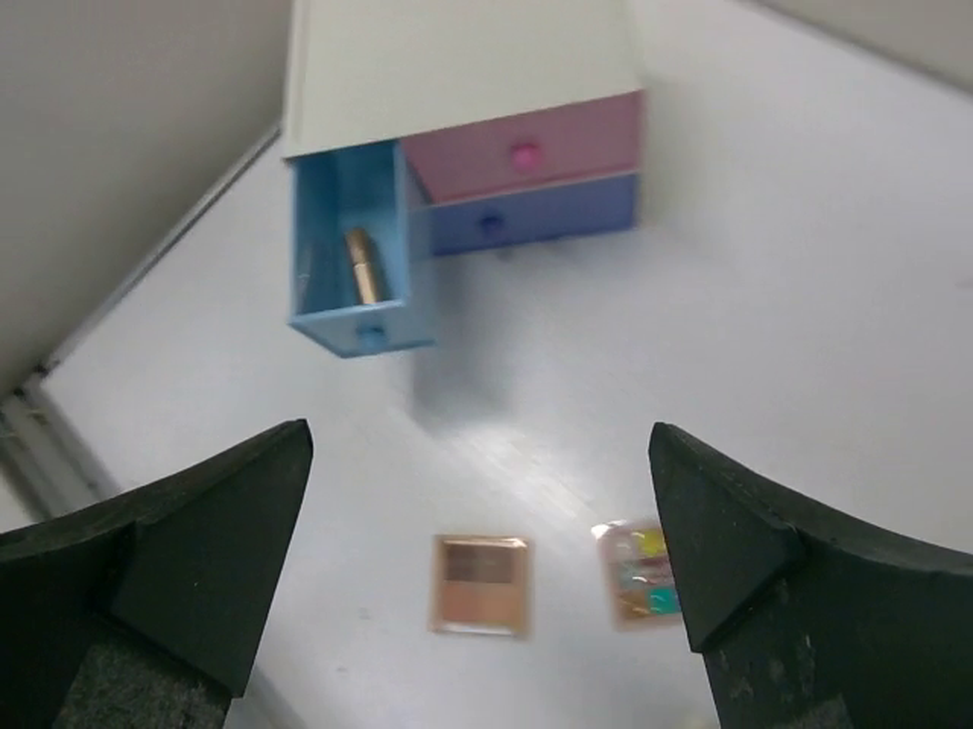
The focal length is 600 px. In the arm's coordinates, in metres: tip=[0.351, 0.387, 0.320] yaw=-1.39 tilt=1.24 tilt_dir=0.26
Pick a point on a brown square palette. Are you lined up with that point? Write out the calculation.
Brown square palette: at (481, 570)
Where the gripper would land if it went straight down: (582, 532)
Gap right in the picture ≈ -0.073 m
Gap up in the picture ≈ -0.025 m
Picture right, in the arm's axes = (cos(yaw), sin(yaw)) = (cos(-1.39), sin(-1.39)) = (0.180, -0.984)
Picture up, in the arm's axes = (-sin(yaw), cos(yaw)) = (0.984, 0.180)
Move = gap right · picture right + gap up · picture up = -0.073 · (0.180, -0.984) + (-0.025) · (0.984, 0.180) = (-0.038, 0.067) m
New position = tip + move = (0.351, 0.387) + (-0.038, 0.067) = (0.313, 0.454) m
Length of the move = √((-0.038)² + 0.067²) = 0.077 m
Lined up (within 0.02 m)? 0.077 ≥ 0.02, so no
